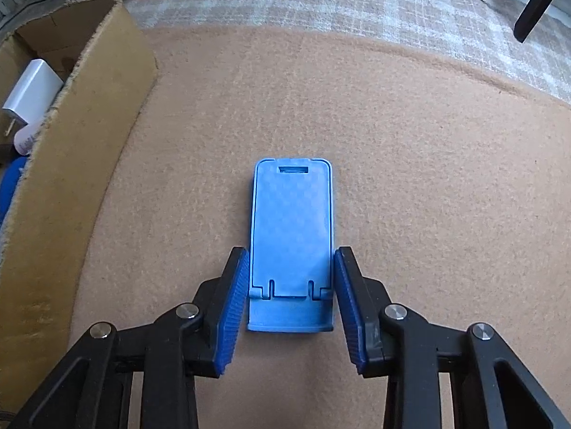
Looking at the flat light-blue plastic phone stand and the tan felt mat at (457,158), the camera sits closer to the flat light-blue plastic phone stand.
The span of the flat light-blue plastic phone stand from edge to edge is 34 mm.
